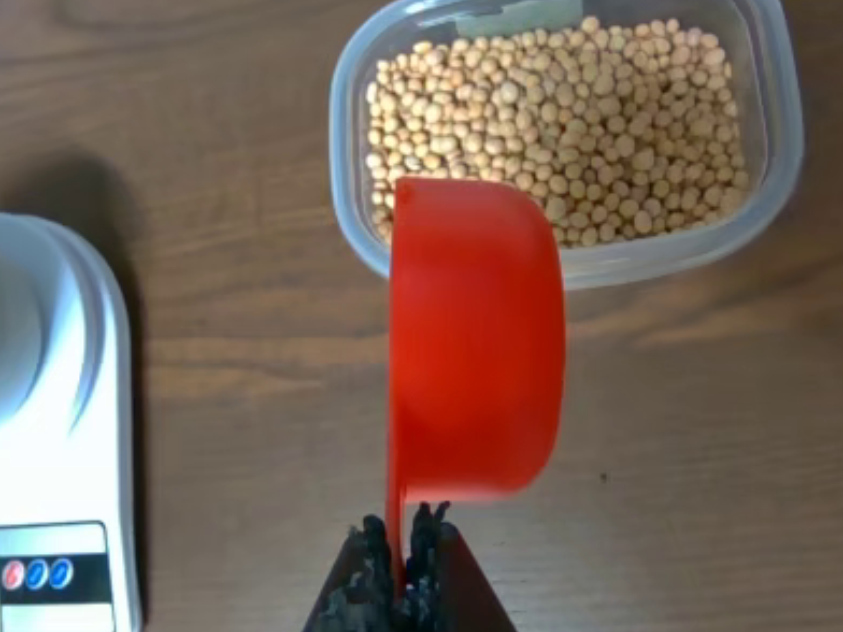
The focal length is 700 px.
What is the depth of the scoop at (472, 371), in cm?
9.8
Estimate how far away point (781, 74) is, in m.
0.22
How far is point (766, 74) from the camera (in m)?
0.23
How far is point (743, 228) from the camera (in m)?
0.22
